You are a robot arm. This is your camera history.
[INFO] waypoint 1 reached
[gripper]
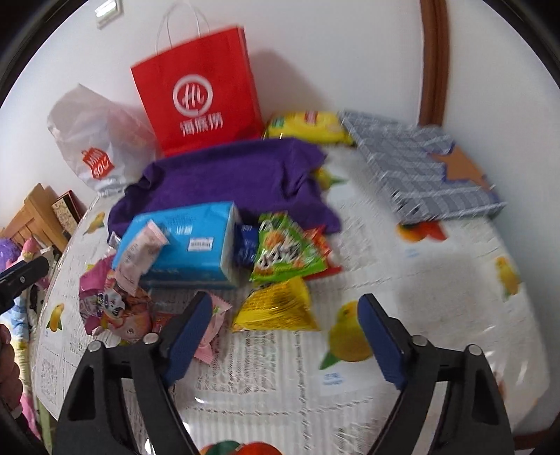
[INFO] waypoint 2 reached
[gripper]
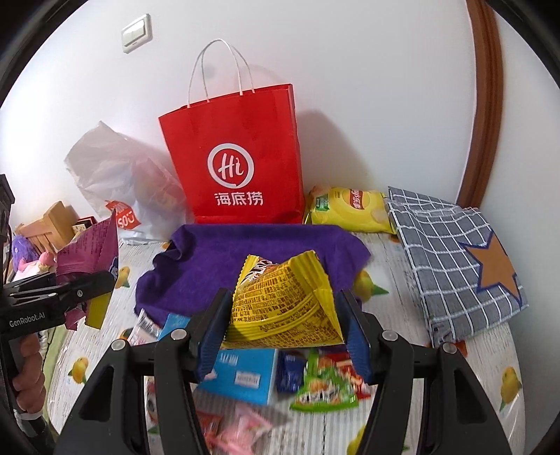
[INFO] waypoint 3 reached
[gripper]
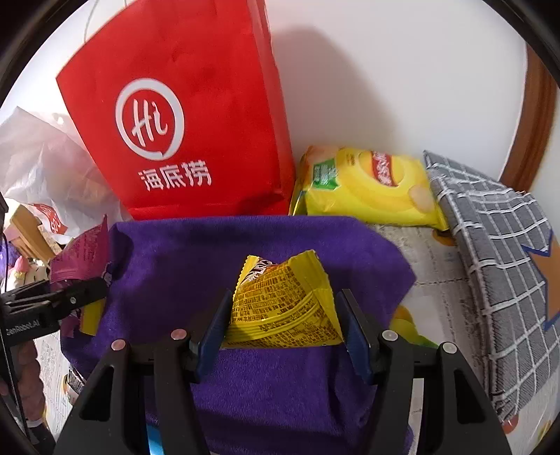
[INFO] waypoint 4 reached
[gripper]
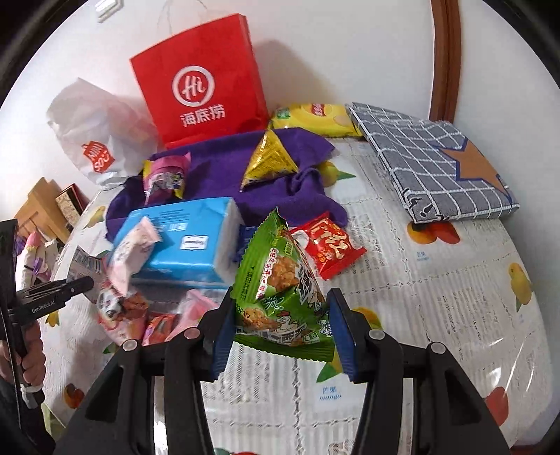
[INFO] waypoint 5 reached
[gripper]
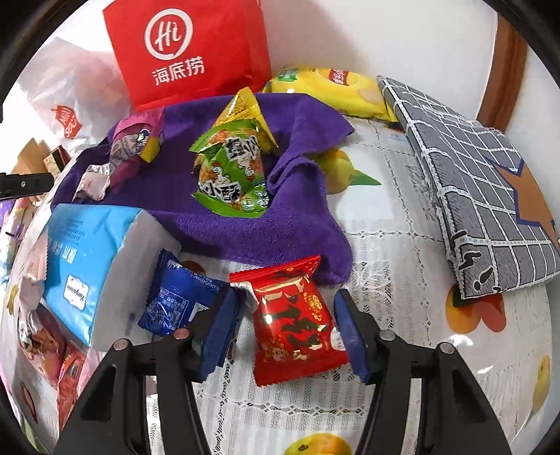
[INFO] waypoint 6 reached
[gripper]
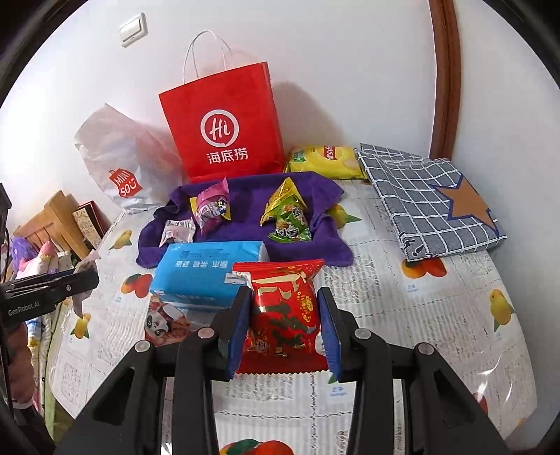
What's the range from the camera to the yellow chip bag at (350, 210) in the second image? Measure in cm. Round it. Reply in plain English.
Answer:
The camera is separated from the yellow chip bag at (350, 210) in the second image by 41 centimetres.
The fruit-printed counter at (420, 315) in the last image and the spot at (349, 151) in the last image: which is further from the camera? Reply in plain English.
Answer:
In terms of distance to the camera, between the fruit-printed counter at (420, 315) in the last image and the spot at (349, 151) in the last image the larger belongs to the spot at (349, 151) in the last image.
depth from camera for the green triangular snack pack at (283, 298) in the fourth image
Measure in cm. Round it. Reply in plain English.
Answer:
Seen from the camera, the green triangular snack pack at (283, 298) in the fourth image lies at a depth of 9 centimetres.
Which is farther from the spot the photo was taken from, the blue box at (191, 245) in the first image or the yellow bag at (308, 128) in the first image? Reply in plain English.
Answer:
Measured from the camera, the farther of the blue box at (191, 245) in the first image and the yellow bag at (308, 128) in the first image is the yellow bag.
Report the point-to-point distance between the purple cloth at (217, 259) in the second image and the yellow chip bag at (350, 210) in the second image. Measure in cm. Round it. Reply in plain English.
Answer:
Going straight from the purple cloth at (217, 259) in the second image to the yellow chip bag at (350, 210) in the second image covers 27 centimetres.
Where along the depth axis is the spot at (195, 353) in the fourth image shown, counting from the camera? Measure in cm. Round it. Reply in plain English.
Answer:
The distance between the lens and the spot at (195, 353) in the fourth image shown is 7 centimetres.
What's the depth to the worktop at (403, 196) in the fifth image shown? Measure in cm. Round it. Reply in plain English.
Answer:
Relative to the camera, the worktop at (403, 196) in the fifth image shown sits at a depth of 17 centimetres.
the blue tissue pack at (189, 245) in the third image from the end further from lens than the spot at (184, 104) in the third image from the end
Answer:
no
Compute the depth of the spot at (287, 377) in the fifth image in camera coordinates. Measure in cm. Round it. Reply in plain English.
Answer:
From where the picture was taken, the spot at (287, 377) in the fifth image is about 9 centimetres away.
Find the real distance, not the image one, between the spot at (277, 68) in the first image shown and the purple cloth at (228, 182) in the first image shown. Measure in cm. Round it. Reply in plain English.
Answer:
Measured in 3D, the distance from the spot at (277, 68) in the first image shown to the purple cloth at (228, 182) in the first image shown is 31 centimetres.
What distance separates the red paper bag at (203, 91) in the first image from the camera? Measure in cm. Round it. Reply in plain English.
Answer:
The distance from the camera to the red paper bag at (203, 91) in the first image is 31 centimetres.
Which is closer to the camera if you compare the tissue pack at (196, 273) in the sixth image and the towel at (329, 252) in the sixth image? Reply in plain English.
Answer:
Of the tissue pack at (196, 273) in the sixth image and the towel at (329, 252) in the sixth image, the camera is closer to the tissue pack.
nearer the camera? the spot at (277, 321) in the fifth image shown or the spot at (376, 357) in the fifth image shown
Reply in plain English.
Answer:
Measured from the camera, the closer of the spot at (277, 321) in the fifth image shown and the spot at (376, 357) in the fifth image shown is the spot at (376, 357) in the fifth image shown.
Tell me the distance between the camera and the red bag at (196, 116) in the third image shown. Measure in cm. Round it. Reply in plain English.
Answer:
The depth of the red bag at (196, 116) in the third image shown is 14 centimetres.
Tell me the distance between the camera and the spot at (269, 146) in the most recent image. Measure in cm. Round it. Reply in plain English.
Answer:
The z-distance from the camera to the spot at (269, 146) in the most recent image is 41 centimetres.
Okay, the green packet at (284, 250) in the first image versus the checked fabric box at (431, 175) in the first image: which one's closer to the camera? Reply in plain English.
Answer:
Of the checked fabric box at (431, 175) in the first image and the green packet at (284, 250) in the first image, the one nearer the lens is the green packet.
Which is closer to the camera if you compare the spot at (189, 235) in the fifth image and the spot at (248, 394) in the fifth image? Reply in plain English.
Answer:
Weighing the spot at (189, 235) in the fifth image against the spot at (248, 394) in the fifth image for camera distance, the nearer is the spot at (248, 394) in the fifth image.
